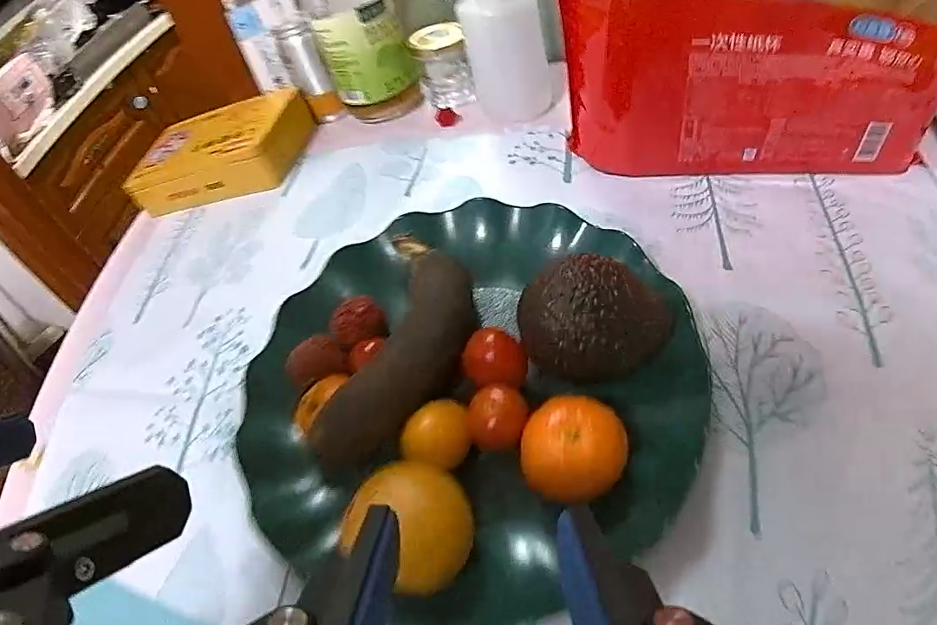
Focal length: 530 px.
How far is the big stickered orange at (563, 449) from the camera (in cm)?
22.3
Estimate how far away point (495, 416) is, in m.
0.231
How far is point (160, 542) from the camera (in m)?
0.105
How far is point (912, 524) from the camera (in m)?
0.189
